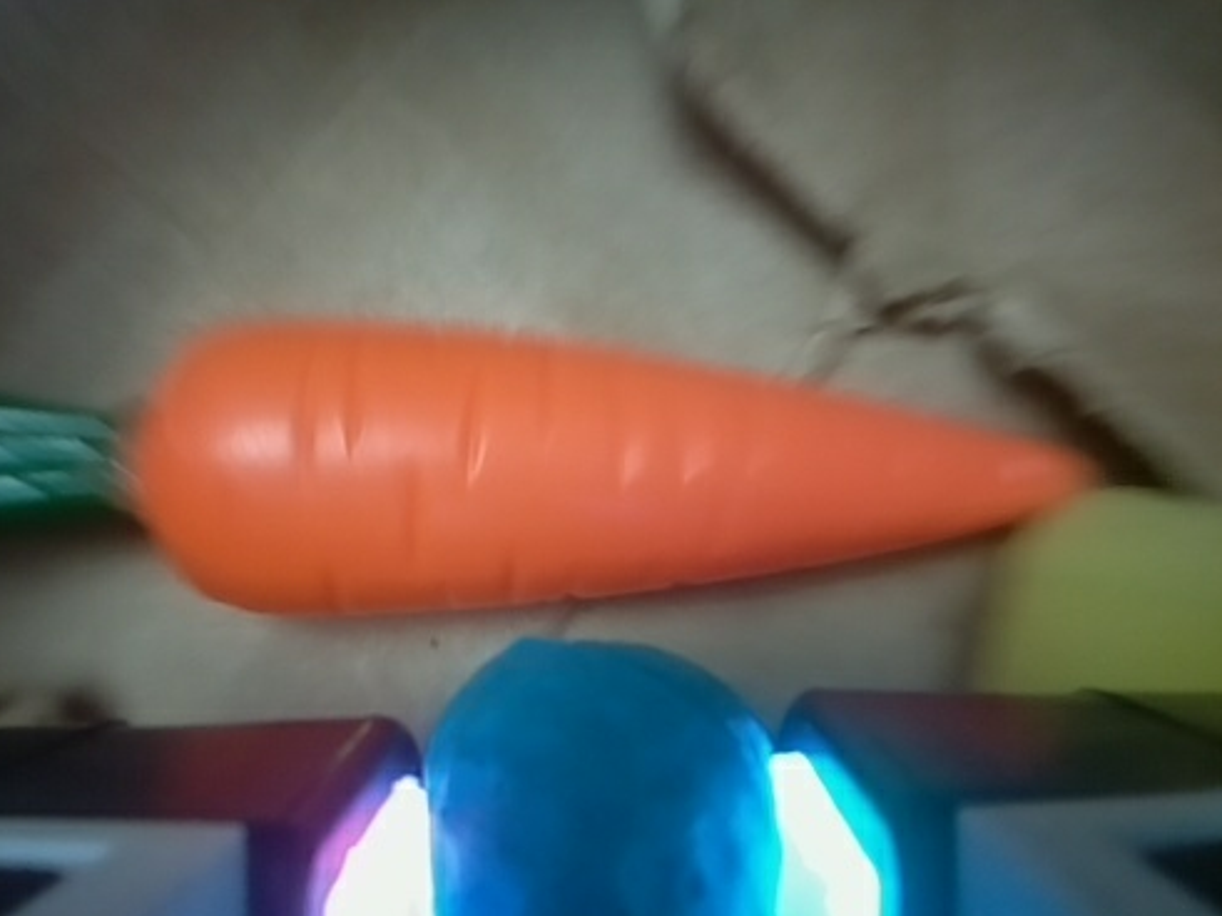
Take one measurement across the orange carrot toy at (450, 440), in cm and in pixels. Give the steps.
Real size ~ 2.9 cm
Edge pixels: (450, 332), (450, 606)
Size in pixels = 606 - 332 = 274 px
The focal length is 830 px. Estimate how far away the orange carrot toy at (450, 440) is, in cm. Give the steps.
Depth = focal length * real size / size in pixels = 830 * 2.9 / 274 = 8.8 cm
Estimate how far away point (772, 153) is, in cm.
10.8
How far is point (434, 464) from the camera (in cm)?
8.1
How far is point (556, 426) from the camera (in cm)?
8.3
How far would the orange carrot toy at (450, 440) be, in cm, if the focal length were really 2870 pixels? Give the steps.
Depth = focal length * real size / size in pixels = 2870 * 2.9 / 274 = 30.4 cm
